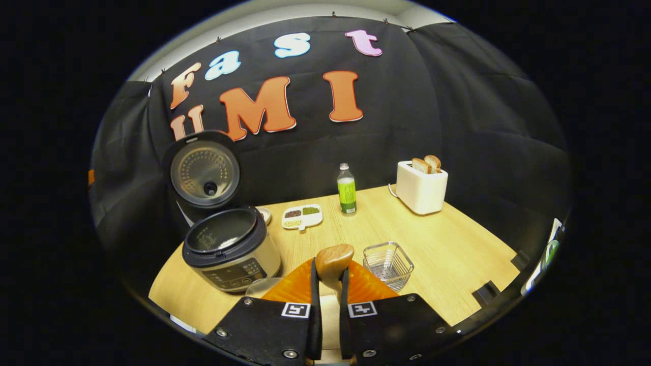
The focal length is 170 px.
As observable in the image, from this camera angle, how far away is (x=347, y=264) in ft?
0.366

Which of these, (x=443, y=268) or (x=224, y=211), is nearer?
(x=443, y=268)

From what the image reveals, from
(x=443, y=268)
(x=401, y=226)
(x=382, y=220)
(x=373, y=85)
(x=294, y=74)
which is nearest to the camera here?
(x=443, y=268)

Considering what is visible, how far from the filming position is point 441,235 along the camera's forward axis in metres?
0.363

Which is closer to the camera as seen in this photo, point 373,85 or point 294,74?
point 294,74

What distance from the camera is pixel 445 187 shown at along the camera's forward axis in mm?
438

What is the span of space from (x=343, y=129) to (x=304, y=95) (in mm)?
263

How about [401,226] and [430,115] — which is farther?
[430,115]

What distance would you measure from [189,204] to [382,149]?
0.838m

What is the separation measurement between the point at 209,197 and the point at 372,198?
2.046 feet

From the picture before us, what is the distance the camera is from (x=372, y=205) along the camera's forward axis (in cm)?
63.0

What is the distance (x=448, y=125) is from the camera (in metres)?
0.649

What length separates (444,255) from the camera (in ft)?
0.952

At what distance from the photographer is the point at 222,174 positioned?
0.369 meters

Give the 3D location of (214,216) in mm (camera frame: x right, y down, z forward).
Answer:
(-328, 98, 377)

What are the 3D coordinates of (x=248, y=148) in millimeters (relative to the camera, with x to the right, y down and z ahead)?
(-378, -208, 692)

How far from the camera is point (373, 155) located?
0.775 meters

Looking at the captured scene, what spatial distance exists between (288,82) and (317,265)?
800 millimetres

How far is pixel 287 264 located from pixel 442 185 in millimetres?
538

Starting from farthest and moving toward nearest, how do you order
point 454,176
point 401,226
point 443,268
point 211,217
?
1. point 454,176
2. point 401,226
3. point 211,217
4. point 443,268

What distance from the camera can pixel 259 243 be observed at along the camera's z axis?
0.263 m

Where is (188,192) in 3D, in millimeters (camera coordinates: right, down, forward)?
(-382, 20, 322)

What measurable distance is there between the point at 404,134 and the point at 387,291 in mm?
853
